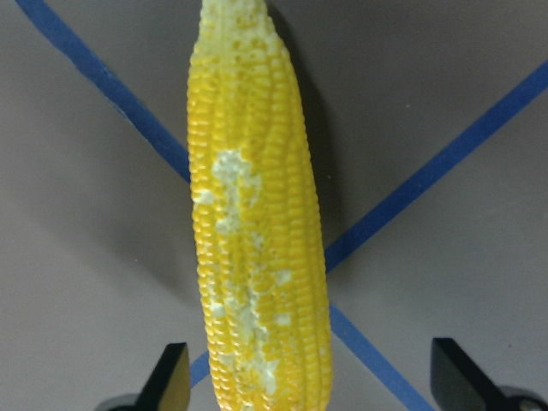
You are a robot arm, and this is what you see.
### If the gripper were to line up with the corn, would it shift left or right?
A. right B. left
B

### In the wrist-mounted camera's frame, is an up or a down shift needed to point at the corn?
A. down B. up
B

